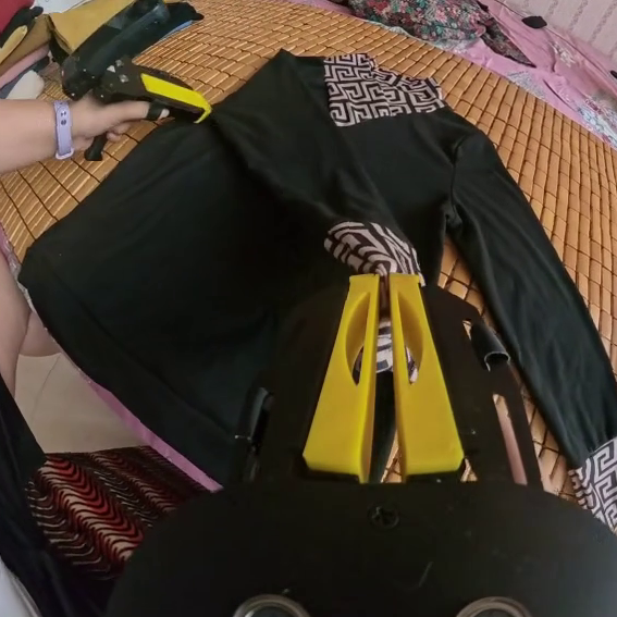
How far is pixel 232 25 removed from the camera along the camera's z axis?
1.679 feet

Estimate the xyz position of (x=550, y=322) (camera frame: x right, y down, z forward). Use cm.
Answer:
(26.5, 2.3, 26.8)

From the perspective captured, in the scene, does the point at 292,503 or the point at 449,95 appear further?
the point at 449,95

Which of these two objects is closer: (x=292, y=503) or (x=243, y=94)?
(x=292, y=503)

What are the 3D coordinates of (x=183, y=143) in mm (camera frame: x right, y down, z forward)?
(-177, -209, 361)

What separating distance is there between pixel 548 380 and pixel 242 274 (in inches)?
13.24

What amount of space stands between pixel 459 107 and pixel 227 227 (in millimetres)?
424

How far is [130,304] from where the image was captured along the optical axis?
0.967 ft

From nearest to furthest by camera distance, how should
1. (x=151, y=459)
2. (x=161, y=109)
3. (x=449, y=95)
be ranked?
(x=161, y=109) → (x=449, y=95) → (x=151, y=459)

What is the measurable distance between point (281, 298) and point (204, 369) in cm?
9.7

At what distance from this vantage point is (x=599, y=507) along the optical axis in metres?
0.189

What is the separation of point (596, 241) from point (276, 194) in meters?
0.460

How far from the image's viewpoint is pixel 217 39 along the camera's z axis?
19.06 inches

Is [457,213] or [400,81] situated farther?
[400,81]

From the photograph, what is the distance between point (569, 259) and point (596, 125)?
0.496m

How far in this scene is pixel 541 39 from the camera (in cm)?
56.1

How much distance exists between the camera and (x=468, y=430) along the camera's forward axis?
6.0 cm

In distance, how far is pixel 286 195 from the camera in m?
0.320

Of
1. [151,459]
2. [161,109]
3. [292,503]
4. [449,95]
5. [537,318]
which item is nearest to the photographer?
[292,503]

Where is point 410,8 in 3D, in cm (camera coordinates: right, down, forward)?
(19.0, -69.7, 46.3)

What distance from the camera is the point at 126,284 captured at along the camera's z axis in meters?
0.301

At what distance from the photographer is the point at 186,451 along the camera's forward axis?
25.6 centimetres

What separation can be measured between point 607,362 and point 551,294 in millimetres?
118
